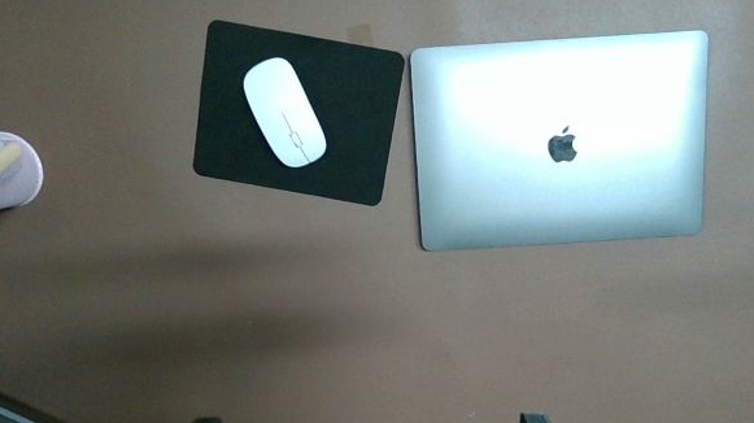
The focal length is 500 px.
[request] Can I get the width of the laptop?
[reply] 21.0 centimetres wide.
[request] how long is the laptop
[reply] It comes to about 30.4 centimetres.
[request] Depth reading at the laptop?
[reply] Estimated at 52.7 centimetres.
